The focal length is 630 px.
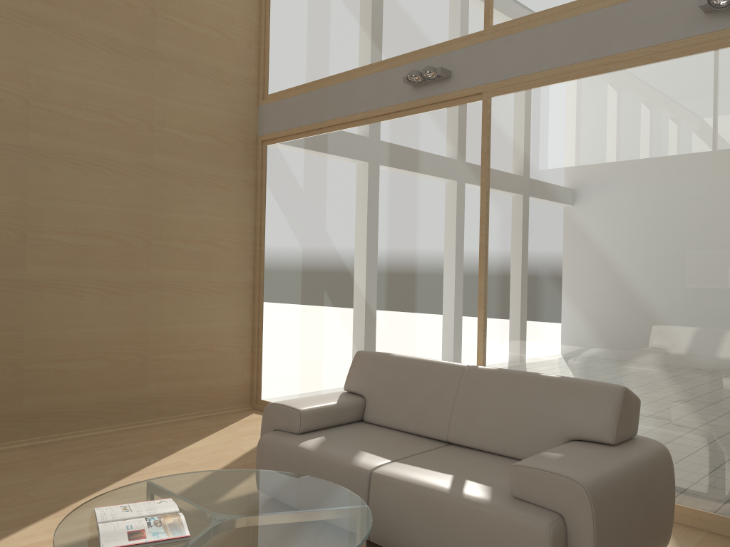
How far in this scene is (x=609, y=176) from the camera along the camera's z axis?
12.5 feet

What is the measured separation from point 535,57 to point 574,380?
2224 millimetres

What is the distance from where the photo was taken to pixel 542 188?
4.12m

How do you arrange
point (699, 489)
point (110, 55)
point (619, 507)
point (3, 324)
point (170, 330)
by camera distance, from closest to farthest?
1. point (619, 507)
2. point (699, 489)
3. point (3, 324)
4. point (110, 55)
5. point (170, 330)

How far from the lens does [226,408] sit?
6.04 m

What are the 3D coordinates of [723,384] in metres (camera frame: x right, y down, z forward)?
(1.91, 0.59, 3.36)

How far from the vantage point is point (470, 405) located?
134 inches

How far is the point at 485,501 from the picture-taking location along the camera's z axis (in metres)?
2.60

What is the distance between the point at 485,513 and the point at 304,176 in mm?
3900

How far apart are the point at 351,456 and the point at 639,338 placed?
1816 mm

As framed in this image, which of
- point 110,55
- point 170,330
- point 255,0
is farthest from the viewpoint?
point 255,0

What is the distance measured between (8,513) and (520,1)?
4403mm

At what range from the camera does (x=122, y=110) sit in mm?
5275

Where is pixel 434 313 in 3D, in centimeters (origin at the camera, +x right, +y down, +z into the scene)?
(52, 30, 474)

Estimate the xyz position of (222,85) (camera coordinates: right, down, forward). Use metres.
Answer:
(-1.34, -1.78, 5.98)

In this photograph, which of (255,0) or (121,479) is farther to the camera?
(255,0)

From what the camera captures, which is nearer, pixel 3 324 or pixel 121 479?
pixel 121 479

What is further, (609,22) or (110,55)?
(110,55)

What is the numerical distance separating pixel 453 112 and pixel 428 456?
2.59 metres

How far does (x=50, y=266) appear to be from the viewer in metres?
4.88

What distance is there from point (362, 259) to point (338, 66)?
173 centimetres

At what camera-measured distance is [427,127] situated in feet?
15.8

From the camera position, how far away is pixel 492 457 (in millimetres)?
3198
